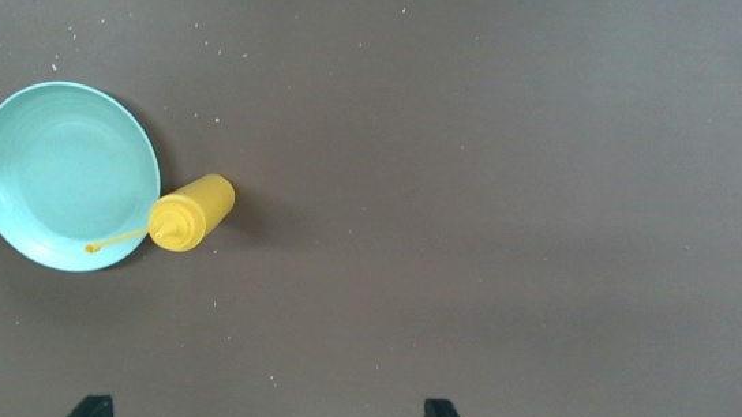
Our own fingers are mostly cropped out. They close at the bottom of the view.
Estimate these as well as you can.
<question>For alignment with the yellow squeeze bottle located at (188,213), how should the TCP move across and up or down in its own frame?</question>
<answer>Left by 85 mm; up by 33 mm.</answer>
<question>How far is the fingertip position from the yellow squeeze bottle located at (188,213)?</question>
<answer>289 mm.</answer>
